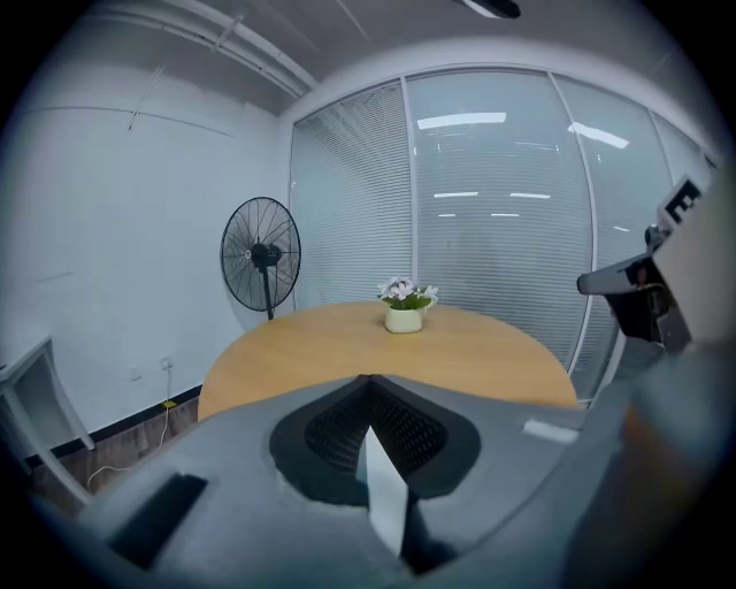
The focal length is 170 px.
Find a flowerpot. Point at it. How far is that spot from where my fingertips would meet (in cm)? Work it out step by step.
Where the fingertips would meet: at (380, 370), depth ≈ 11.0 cm
Flowerpot: at (403, 322), depth ≈ 54.7 cm
Ahead = object depth − fingertip depth = 54.7 − 11.0 = 43.7 cm
Right of the fingertips ≈ 10.2 cm
Down from the fingertips ≈ 5.0 cm
Distance = √(ahead² + right² + down²) = √(43.7² + 10.2² + 5.0²) = 45.2 cm
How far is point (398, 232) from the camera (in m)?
1.03
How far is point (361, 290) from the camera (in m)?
1.20
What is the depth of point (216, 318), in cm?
107.8
